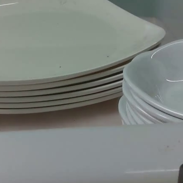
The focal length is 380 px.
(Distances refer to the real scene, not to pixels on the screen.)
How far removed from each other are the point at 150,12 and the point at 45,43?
0.23 meters

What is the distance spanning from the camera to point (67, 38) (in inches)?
18.68

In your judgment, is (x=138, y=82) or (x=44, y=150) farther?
(x=138, y=82)

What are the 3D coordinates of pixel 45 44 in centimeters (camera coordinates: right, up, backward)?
(-5.6, 5.8, -46.5)

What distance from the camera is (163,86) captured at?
35.0 cm

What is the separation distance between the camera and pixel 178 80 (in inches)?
14.04

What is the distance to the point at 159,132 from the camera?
0.15m

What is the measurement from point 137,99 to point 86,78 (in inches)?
3.13

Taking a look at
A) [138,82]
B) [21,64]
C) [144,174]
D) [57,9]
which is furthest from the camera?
[57,9]

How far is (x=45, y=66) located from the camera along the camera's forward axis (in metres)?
0.42

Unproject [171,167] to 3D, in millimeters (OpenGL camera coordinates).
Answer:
(29, -28, -142)

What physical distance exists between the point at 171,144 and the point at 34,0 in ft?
1.40

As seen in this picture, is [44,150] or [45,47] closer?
[44,150]

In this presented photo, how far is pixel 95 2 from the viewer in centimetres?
52.3

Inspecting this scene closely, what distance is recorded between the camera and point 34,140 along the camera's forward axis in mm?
150

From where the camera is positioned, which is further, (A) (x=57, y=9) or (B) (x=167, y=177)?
(A) (x=57, y=9)

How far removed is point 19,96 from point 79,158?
0.23 metres

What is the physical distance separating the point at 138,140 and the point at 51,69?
0.909ft

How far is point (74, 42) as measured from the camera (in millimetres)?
467

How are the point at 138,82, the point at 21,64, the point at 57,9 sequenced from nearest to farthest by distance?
the point at 138,82 < the point at 21,64 < the point at 57,9

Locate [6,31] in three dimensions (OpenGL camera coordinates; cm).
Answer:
(-10.9, 7.8, -48.5)

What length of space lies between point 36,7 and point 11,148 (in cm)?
40.7

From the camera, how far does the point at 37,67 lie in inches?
16.64
